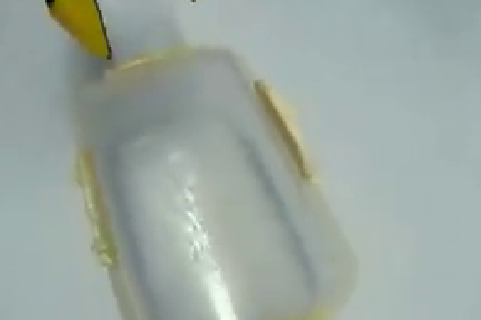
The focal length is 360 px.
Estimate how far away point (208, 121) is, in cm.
27.0
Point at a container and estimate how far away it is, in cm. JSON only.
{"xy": [220, 240], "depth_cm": 23.3}
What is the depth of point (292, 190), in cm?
24.8
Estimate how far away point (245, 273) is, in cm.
22.4
